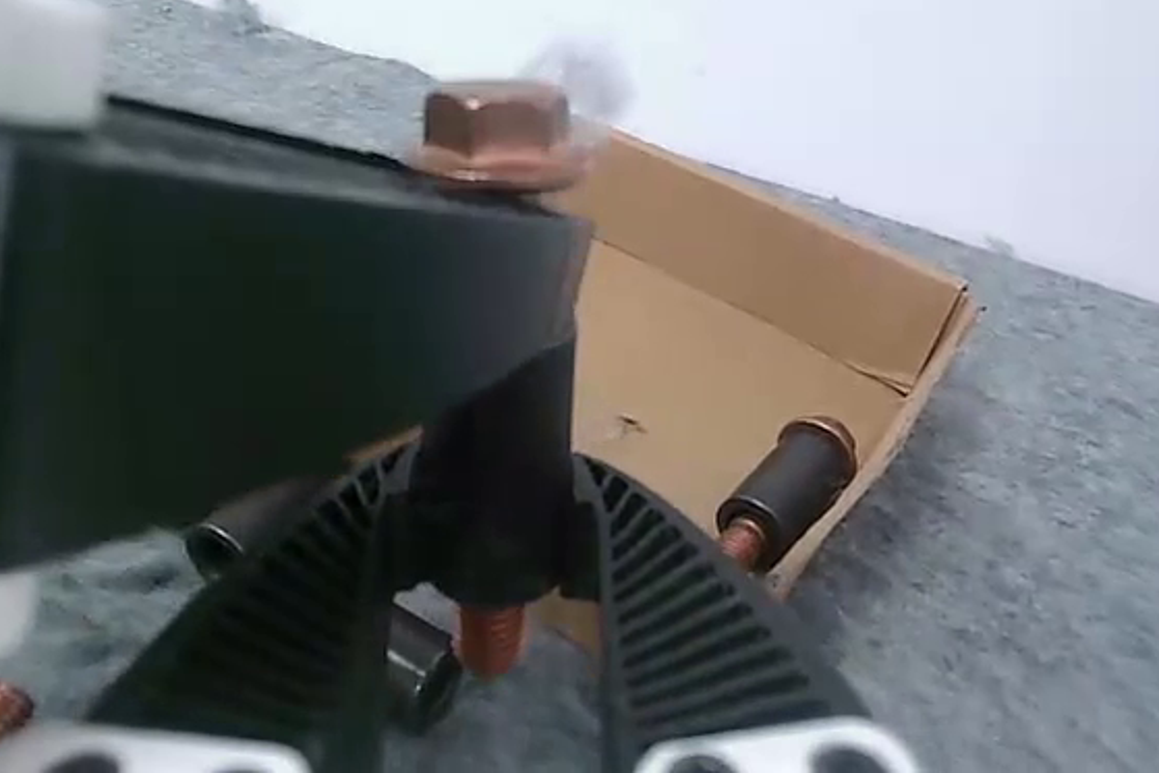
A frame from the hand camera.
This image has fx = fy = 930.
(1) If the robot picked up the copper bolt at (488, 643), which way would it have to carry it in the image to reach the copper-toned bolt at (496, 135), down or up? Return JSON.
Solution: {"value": "up"}
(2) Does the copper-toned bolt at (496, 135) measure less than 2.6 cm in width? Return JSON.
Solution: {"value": true}
